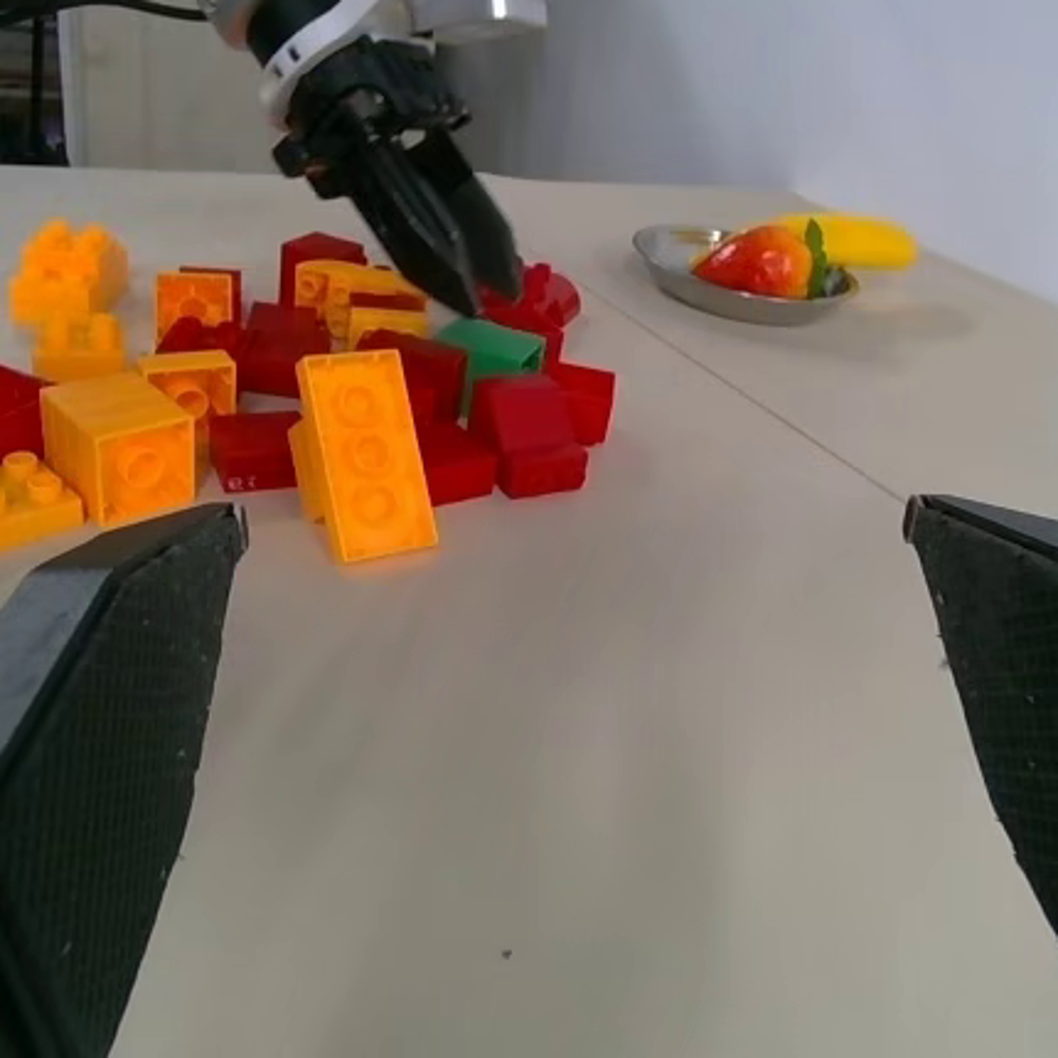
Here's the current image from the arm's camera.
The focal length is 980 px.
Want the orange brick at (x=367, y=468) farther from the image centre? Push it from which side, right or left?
right
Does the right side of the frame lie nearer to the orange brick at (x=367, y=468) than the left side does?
no
